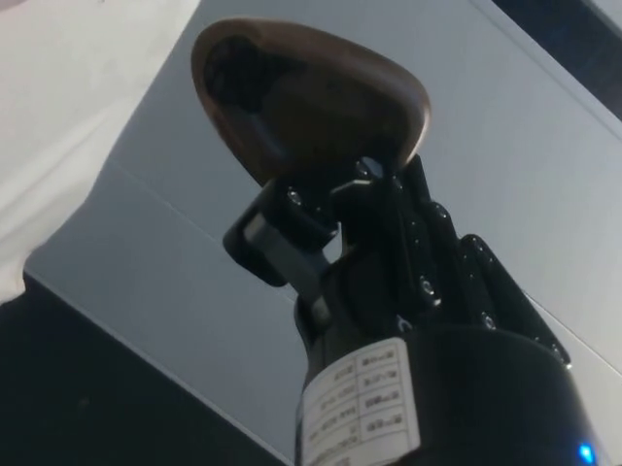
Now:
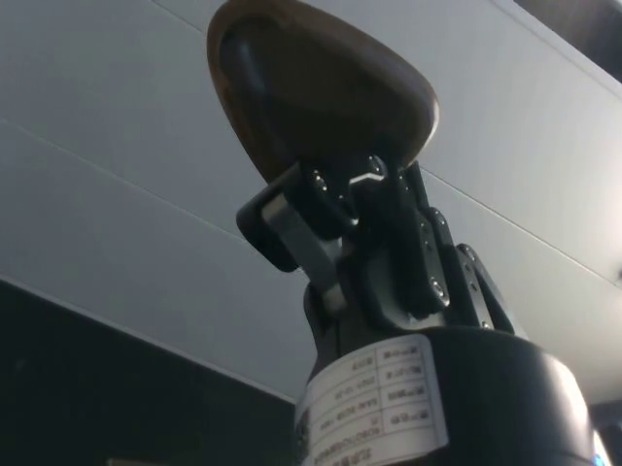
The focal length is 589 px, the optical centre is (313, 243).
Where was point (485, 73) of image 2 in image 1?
[596, 202]
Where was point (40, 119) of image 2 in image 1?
[156, 175]
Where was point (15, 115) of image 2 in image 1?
[134, 167]
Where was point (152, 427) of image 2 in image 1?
out of view
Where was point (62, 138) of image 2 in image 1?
[172, 195]
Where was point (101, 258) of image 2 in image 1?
[180, 313]
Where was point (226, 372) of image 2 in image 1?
[275, 451]
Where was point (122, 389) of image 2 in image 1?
[171, 448]
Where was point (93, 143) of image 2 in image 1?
[198, 204]
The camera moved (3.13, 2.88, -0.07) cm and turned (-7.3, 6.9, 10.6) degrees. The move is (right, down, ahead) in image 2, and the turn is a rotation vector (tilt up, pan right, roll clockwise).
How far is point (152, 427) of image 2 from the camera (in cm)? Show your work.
Match in image 1: out of view, so can't triangulate
Depth by eye ≈ 154.7 cm
